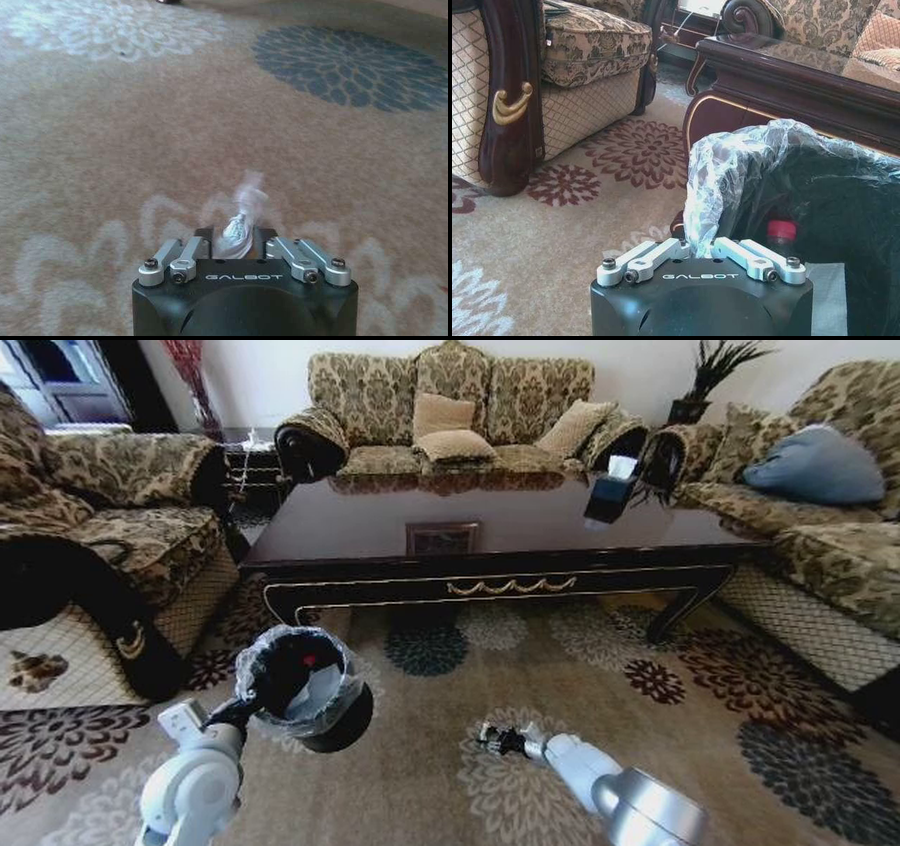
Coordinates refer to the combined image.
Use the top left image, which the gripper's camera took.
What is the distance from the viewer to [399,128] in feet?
1.240

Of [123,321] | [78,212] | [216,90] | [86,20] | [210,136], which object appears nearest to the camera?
[123,321]

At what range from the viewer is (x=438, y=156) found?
33.9 cm

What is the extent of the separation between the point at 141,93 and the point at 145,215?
21.2 cm

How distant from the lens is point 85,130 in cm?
32.5

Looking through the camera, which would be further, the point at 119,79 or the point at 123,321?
the point at 119,79

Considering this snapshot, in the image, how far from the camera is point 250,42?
56.4 centimetres

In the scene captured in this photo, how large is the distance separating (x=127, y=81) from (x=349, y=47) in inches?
18.07

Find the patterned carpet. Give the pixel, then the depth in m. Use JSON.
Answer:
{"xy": [102, 141], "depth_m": 0.313}

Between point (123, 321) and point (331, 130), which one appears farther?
point (331, 130)

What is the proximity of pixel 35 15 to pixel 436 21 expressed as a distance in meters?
1.006

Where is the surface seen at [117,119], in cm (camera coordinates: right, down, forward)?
(-13.2, -6.1, 34.5)

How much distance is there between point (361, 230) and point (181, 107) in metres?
0.258

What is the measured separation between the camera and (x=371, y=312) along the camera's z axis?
0.200 meters

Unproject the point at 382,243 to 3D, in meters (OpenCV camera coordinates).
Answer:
(0.138, 0.066, 0.243)

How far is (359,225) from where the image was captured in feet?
0.839

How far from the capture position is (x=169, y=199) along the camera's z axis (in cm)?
26.0

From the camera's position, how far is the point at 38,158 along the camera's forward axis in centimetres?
28.6
